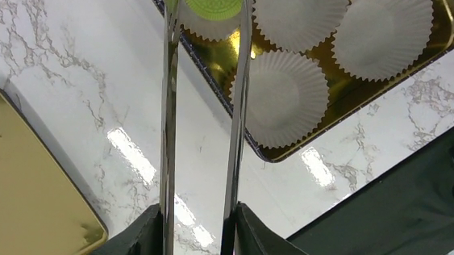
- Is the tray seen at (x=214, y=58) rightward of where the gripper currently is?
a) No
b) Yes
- b)
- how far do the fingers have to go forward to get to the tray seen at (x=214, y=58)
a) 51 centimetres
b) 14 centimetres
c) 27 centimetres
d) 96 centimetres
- b)
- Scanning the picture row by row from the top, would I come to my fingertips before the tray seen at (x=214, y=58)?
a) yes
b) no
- b)
